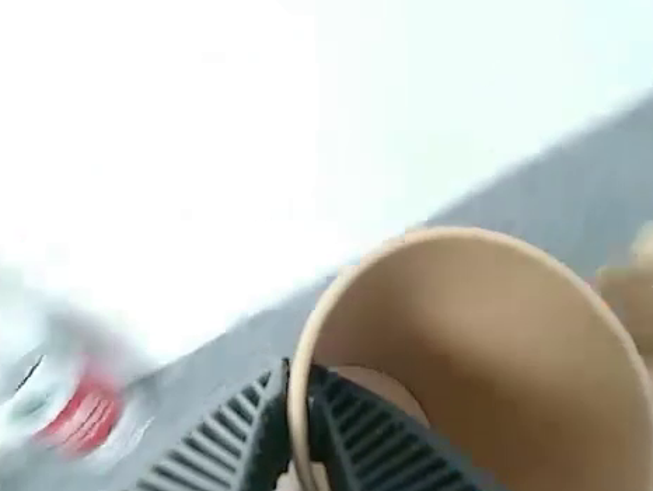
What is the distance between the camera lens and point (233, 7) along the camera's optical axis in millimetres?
378

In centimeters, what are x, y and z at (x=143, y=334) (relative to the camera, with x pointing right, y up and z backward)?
(-14.5, -7.1, -51.2)

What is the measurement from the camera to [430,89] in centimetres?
45.0

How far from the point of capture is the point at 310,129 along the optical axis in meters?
0.45

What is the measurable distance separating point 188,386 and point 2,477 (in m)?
0.15

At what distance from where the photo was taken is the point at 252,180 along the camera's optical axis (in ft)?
1.55

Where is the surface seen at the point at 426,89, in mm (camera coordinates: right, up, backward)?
(70, 110, -449)

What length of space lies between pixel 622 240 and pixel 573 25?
0.504 feet

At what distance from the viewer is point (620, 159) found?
491 mm

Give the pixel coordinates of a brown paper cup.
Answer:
(500, 378)

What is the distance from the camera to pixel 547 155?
513mm

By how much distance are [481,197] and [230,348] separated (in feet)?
0.75

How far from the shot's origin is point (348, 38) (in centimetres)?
40.5

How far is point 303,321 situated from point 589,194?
0.24m

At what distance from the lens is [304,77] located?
1.376 ft
